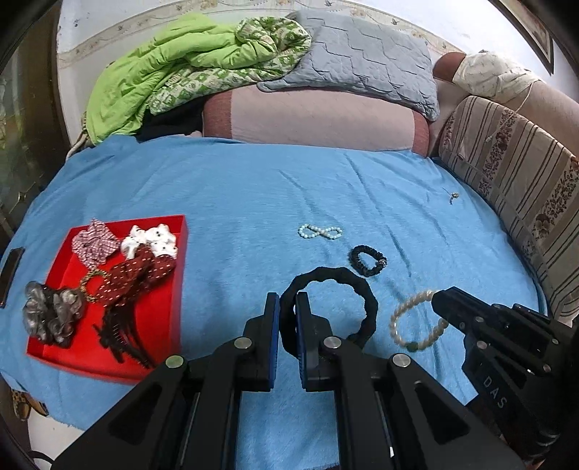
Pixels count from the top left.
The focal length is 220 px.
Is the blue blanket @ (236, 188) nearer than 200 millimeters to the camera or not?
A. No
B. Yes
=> A
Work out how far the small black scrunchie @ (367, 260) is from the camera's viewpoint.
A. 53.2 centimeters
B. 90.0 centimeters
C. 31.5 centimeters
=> C
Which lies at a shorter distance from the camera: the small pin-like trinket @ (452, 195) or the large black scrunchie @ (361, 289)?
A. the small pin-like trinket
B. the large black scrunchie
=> B
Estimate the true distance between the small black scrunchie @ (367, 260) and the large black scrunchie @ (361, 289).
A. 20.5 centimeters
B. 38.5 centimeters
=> A
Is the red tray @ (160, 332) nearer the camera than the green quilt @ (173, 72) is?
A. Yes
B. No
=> A
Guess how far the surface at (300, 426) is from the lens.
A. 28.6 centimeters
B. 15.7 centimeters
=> B
